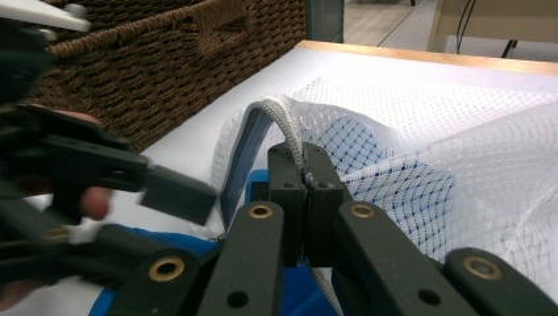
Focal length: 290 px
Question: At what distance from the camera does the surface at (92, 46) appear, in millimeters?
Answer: About 233 mm.

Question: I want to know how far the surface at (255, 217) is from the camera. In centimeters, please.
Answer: Roughly 7.0 cm.

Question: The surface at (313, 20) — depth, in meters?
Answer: 1.805 m or so.

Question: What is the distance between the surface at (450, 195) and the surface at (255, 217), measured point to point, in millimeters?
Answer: That's roughly 156 mm.

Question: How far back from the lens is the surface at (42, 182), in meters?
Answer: The depth is 0.143 m.

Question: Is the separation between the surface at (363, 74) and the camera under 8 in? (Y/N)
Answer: N

